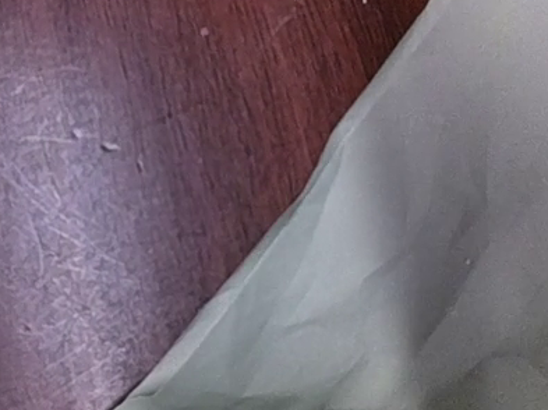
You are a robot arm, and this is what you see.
From the camera, how far is the paper at (473, 205), in centimetres?

9.4 cm.

So is pixel (57, 336) further from the camera than 20 cm, would you say?

No.

Estimate the distance from the camera to pixel (477, 378). Use centimetres.

9.5 cm.

